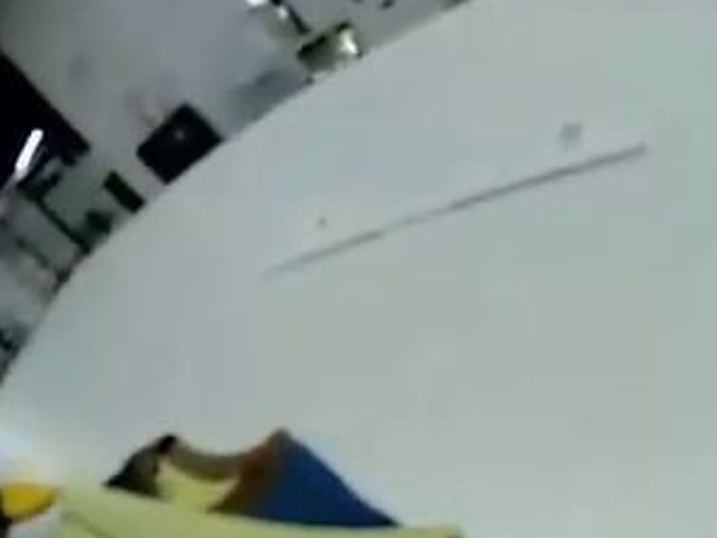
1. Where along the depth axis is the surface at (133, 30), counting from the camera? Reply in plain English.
Its depth is about 2.291 m.
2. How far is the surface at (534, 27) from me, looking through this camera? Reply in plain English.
It's about 0.469 m away.
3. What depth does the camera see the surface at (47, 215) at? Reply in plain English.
Roughly 5.245 m.
